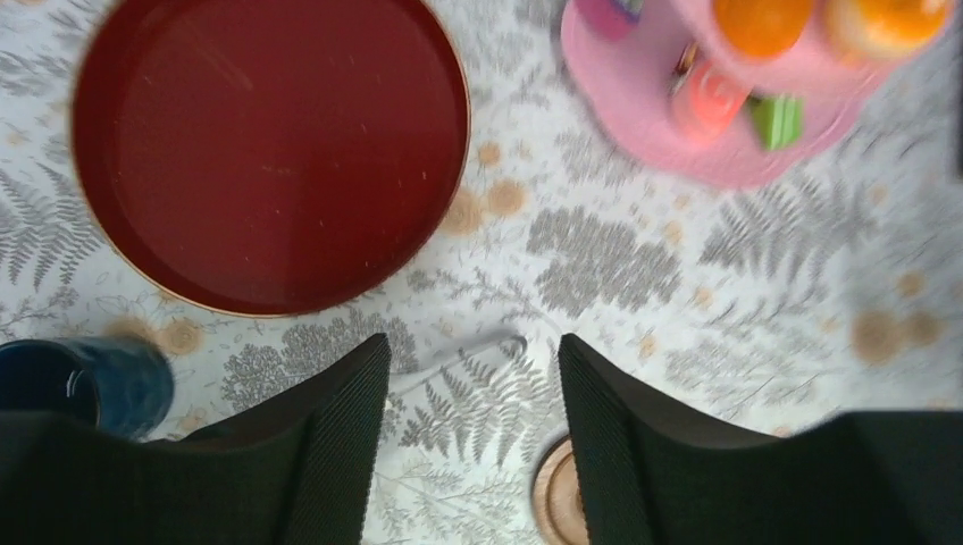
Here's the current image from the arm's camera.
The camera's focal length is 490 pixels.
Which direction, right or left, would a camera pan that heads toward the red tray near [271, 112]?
Left

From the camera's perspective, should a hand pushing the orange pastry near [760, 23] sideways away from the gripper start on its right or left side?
Left

